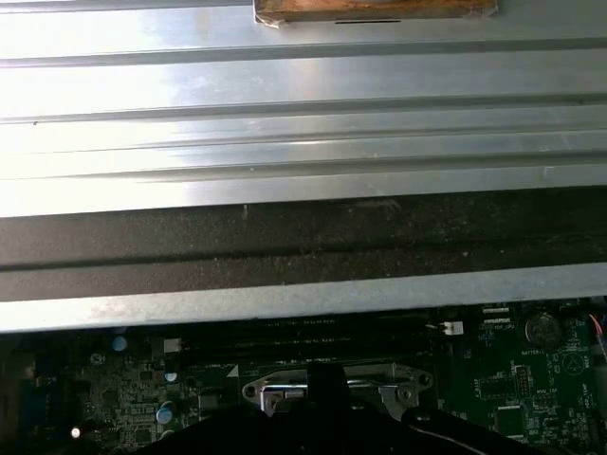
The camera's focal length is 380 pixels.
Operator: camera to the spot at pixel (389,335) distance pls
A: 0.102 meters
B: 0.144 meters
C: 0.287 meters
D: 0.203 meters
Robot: D
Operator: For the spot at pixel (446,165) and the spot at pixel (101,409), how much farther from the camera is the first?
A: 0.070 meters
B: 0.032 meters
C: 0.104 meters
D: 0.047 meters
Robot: D
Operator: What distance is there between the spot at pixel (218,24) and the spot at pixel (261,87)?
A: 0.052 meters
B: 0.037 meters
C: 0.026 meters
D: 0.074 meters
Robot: A
